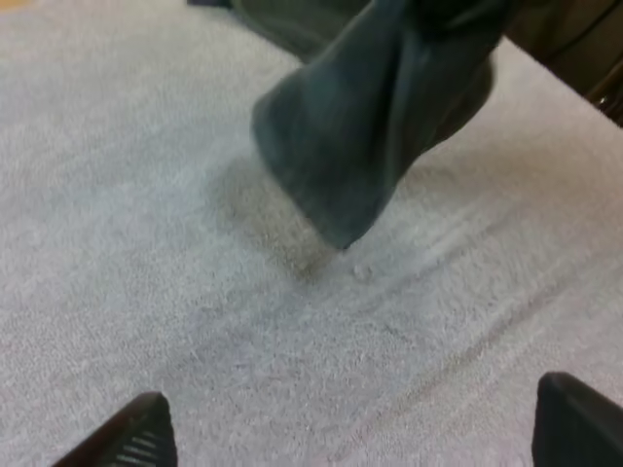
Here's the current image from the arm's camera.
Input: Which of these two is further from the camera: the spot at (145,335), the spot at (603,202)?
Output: The farther one is the spot at (603,202).
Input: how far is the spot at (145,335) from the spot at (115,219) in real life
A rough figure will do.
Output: Roughly 0.09 m.
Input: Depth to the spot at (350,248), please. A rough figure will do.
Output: The camera is 0.46 m from the spot at (350,248).
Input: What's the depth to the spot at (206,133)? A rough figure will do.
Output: About 0.46 m.
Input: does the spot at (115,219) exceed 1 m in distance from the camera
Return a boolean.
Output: false
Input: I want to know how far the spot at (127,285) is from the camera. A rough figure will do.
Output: About 0.40 m.
